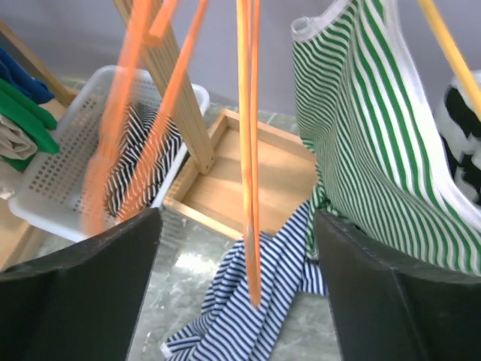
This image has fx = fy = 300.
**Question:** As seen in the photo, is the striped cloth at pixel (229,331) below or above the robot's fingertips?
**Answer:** below

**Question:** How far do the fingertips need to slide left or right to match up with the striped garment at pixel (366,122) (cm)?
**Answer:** right by 11.0 cm

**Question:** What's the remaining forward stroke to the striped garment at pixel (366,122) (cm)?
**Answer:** 12.4 cm

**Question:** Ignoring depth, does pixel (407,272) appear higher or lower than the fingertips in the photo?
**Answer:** lower

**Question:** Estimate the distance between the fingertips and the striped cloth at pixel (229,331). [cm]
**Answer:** 37.3 cm

